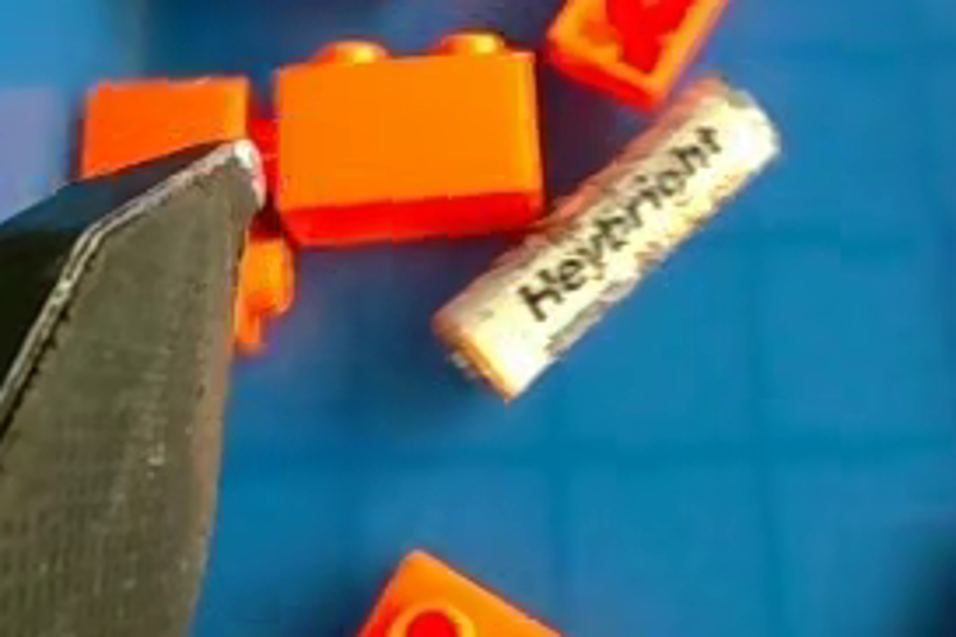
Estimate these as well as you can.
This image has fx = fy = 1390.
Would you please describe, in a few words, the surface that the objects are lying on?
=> A blue surface with faint grid lines
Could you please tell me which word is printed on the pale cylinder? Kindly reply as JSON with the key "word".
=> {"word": "Heybright"}
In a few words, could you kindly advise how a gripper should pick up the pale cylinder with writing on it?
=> Grip gently across its middle, jaws on its long sides
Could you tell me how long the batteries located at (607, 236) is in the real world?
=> 4.8 cm
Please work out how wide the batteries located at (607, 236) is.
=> 1.3 cm
